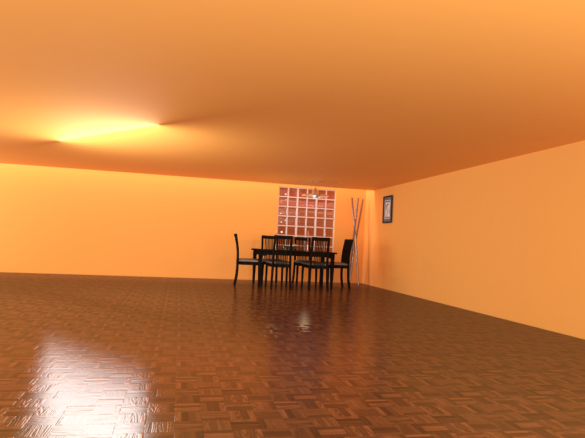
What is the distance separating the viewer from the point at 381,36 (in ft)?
8.00

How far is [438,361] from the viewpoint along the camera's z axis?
316cm

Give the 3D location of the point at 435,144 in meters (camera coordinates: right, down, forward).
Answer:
(1.37, -0.72, 4.87)

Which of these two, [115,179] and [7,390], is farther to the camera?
[115,179]

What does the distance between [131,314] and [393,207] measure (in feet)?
16.5

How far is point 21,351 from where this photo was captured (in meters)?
2.91

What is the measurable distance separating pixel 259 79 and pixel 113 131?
2400 millimetres

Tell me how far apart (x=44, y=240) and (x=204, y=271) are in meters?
2.65

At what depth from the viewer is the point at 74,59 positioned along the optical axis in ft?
9.73

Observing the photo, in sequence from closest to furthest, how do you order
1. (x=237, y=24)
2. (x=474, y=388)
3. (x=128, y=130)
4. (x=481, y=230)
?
(x=237, y=24)
(x=474, y=388)
(x=128, y=130)
(x=481, y=230)

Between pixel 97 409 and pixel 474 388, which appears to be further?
pixel 474 388

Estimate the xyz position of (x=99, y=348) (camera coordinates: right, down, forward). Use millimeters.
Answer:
(-1172, 790, 3078)

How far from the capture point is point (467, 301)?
19.8 ft

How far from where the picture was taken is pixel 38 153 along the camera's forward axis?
6639 mm

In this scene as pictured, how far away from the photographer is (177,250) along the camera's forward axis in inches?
346

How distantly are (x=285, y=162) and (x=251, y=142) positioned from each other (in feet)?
4.12

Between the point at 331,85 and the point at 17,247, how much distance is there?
699cm

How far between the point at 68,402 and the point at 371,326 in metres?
2.86

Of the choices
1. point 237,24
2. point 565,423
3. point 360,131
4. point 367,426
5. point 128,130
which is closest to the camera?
point 367,426

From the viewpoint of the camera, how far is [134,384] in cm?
238

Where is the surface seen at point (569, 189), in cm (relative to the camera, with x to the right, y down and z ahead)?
(249, -27, 455)

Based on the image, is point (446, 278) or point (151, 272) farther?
point (151, 272)

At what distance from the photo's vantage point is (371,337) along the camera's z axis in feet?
12.8
